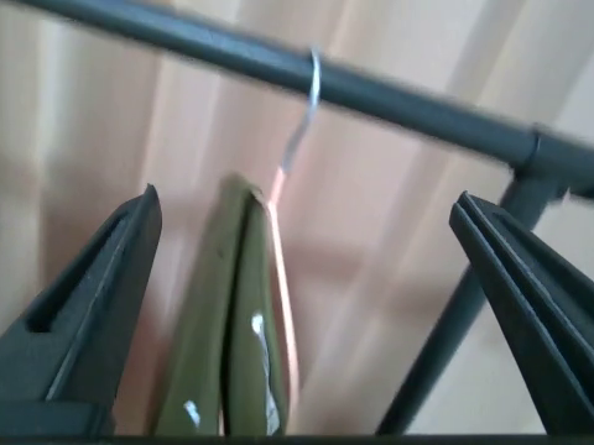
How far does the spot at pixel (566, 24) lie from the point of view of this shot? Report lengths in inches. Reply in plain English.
The camera is separated from the spot at pixel (566, 24) by 17.9 in.
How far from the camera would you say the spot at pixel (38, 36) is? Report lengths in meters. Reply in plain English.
The distance from the camera to the spot at pixel (38, 36) is 0.448 m.
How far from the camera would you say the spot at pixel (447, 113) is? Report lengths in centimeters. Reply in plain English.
In this image, the depth of the spot at pixel (447, 113) is roughly 20.9 cm.
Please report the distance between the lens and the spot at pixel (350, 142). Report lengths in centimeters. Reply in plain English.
In camera coordinates, the spot at pixel (350, 142) has a depth of 51.5 cm.
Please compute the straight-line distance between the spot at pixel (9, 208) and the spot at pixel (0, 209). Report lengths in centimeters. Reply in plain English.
The distance of the spot at pixel (9, 208) from the spot at pixel (0, 209) is about 1.4 cm.
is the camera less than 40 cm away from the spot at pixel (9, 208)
nope
